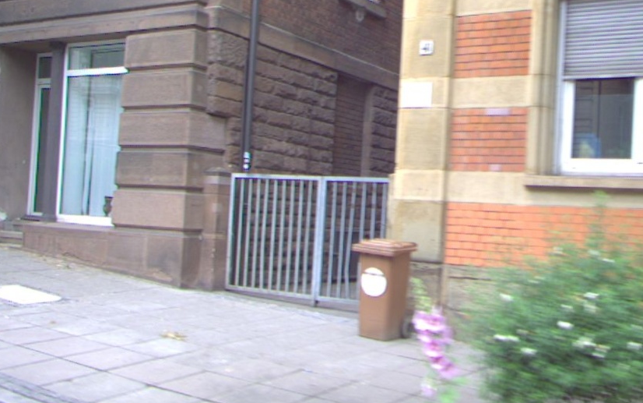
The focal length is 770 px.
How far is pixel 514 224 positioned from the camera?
23.9 ft

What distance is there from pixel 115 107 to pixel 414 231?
5702 millimetres

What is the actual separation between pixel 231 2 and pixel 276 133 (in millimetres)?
1776

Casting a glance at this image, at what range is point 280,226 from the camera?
10995mm

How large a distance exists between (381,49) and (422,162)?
215 inches

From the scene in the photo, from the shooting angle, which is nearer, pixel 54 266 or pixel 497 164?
pixel 497 164

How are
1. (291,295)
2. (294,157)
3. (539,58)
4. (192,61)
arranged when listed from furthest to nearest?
(294,157), (291,295), (192,61), (539,58)

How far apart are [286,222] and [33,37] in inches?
173

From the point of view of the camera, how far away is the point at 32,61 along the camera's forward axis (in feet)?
41.6

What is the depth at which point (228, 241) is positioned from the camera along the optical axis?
32.7 feet

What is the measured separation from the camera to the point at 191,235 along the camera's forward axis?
9831 mm

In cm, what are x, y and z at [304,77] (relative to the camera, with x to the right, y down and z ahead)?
(-21, -171, 1126)

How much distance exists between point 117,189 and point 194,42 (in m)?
2.79

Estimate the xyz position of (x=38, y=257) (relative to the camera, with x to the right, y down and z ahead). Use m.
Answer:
(-3.75, 0.73, 11.15)

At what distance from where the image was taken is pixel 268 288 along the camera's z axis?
10.8 meters

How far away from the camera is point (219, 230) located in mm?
9864

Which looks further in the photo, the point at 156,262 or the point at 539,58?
the point at 156,262

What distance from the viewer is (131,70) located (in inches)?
413

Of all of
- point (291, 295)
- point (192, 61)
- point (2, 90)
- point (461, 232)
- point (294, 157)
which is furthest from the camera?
point (2, 90)

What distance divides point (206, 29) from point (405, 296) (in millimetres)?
4439

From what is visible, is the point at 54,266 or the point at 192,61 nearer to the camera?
the point at 192,61

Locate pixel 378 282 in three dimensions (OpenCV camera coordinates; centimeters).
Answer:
(55, 74, 734)

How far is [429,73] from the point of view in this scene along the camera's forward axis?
785 cm
